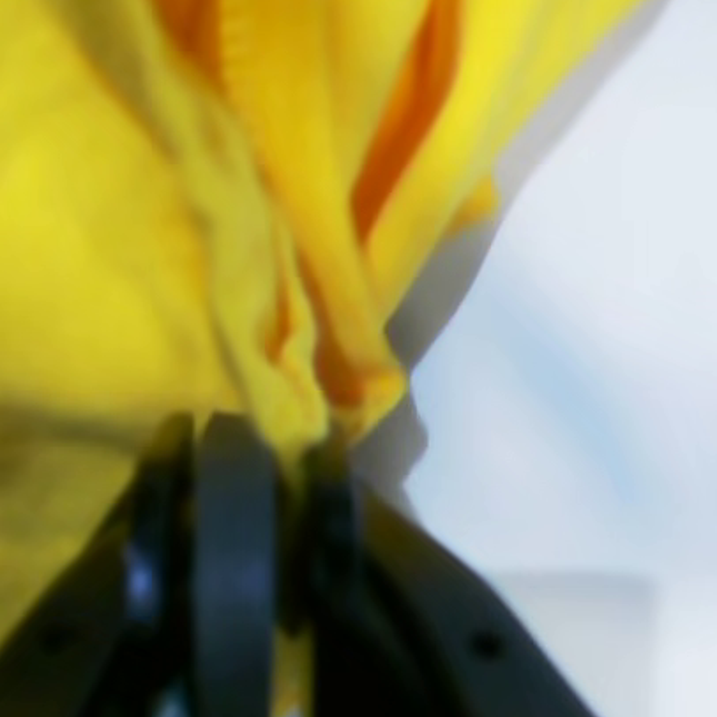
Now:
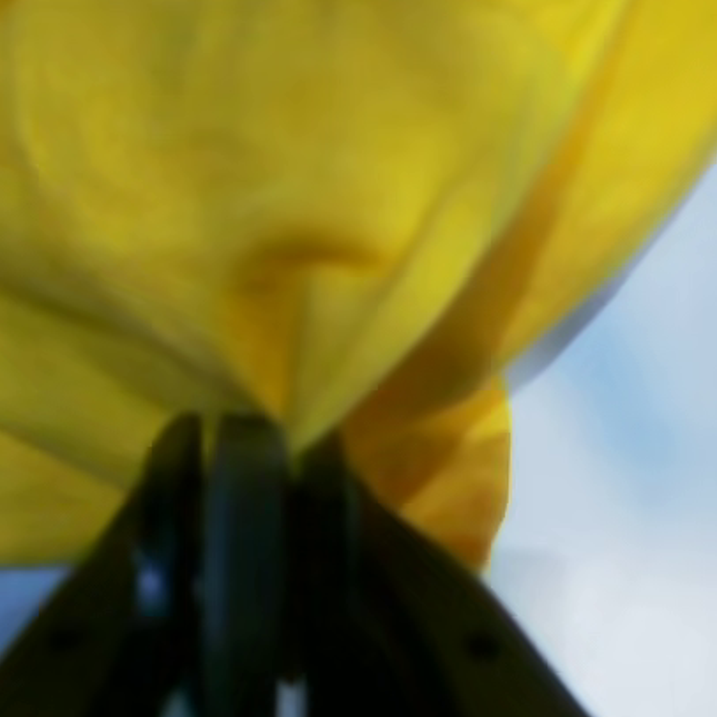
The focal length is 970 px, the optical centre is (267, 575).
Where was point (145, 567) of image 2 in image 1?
on the gripper
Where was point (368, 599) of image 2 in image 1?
on the gripper
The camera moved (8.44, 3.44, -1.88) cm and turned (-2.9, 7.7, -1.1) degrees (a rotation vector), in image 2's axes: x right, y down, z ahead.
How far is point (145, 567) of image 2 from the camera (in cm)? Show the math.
Same point in image 1: it moves with the camera, so can't triangulate
Estimated depth ≈ 9.3 cm
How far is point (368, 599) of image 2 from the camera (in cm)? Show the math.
Same point in image 1: it moves with the camera, so can't triangulate
Estimated depth ≈ 9.2 cm
